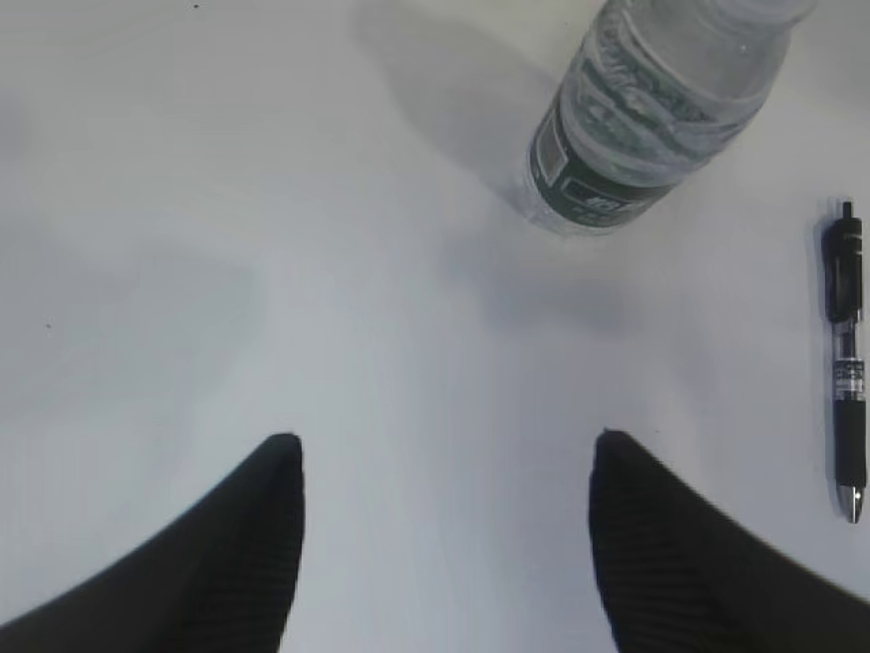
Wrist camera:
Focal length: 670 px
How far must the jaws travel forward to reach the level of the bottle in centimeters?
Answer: 9.0cm
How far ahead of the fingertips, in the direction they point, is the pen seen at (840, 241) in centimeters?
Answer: 19.1cm
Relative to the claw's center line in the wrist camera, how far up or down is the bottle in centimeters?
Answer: 6.5cm up
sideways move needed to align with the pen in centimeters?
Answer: 17.8cm to the right
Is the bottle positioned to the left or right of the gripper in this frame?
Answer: Right
